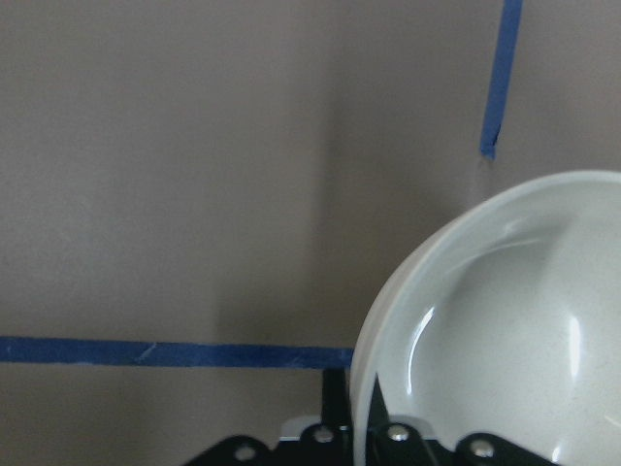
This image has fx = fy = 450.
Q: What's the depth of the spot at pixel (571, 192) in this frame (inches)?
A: 6.7in
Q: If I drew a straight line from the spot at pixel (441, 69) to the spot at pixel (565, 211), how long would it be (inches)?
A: 3.3in
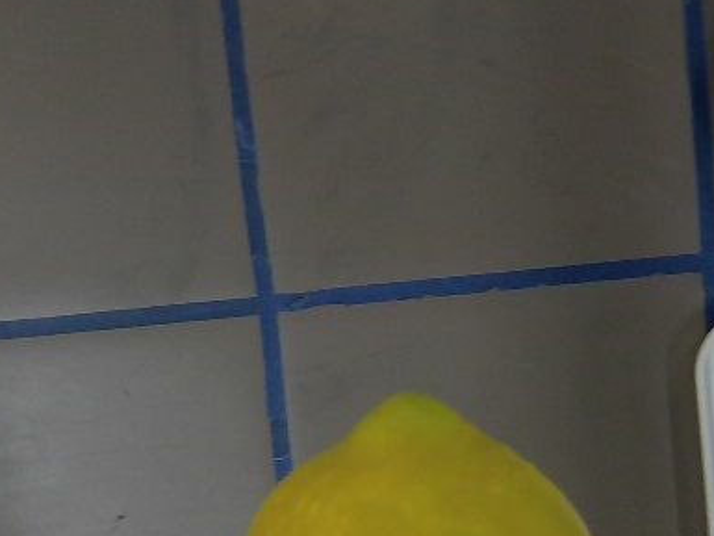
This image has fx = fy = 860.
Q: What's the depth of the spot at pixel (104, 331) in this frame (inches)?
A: 18.1in
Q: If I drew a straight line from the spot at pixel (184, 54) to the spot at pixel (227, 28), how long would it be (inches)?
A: 1.0in
